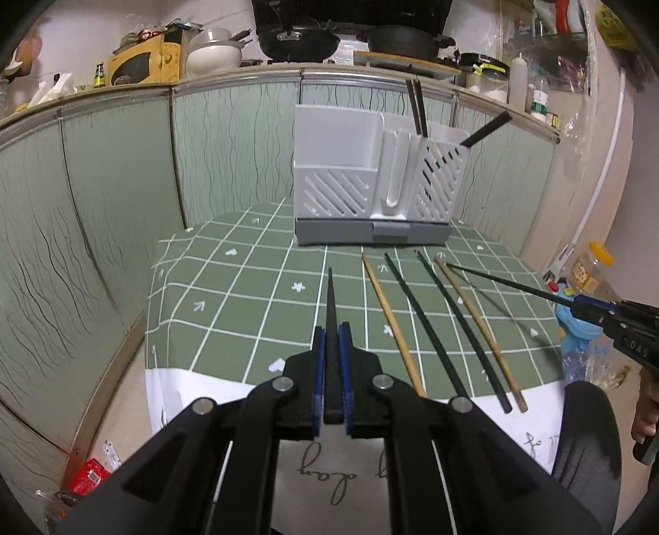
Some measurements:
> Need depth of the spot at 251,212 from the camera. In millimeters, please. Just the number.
422
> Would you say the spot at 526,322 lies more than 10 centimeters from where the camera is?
yes
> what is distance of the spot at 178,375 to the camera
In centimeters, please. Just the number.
17.5
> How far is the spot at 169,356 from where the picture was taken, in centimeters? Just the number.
19.0
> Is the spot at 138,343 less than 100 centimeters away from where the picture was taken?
yes
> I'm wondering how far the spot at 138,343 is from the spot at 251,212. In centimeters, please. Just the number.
63.1
